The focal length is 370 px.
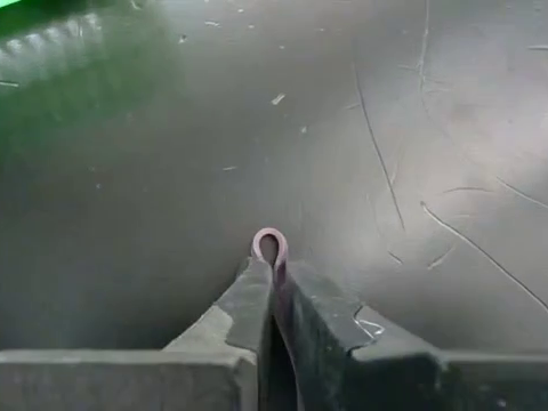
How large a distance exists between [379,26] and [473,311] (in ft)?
0.286

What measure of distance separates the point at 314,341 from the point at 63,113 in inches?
4.05

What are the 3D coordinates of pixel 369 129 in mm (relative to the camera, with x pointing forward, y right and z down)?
(112, 28, -22)

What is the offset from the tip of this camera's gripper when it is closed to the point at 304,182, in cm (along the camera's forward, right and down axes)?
(0.0, 0.8, -2.7)

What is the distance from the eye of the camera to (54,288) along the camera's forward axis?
0.106 metres

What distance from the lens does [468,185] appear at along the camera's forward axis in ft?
0.359

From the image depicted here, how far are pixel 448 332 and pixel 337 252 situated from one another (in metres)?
0.036

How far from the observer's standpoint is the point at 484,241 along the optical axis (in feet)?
0.351

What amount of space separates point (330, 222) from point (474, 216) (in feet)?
0.131

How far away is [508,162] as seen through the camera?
0.361 ft

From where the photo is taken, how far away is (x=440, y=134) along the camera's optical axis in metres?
0.111

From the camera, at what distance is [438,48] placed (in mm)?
115

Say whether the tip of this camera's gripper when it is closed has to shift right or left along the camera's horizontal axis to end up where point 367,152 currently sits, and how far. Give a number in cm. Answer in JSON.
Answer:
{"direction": "right", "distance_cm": 2.6}

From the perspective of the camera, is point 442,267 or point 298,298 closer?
point 298,298

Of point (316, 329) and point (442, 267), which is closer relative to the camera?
point (316, 329)

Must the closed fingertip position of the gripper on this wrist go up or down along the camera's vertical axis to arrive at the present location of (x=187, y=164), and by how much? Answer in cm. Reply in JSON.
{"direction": "up", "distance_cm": 3.3}

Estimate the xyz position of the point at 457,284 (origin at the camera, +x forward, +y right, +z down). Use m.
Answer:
(0.105, 0.050, 0.022)

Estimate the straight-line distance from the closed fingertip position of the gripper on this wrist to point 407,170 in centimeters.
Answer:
4.8

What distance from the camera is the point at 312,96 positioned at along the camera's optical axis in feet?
0.372

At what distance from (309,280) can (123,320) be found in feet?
0.188

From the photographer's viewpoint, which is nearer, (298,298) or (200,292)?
(298,298)

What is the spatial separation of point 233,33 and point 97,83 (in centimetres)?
4.7

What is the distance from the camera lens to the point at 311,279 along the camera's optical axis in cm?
8.9

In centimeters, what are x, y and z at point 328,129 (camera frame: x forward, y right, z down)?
(11.2, 1.6, -2.3)

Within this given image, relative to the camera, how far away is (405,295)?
0.105 m
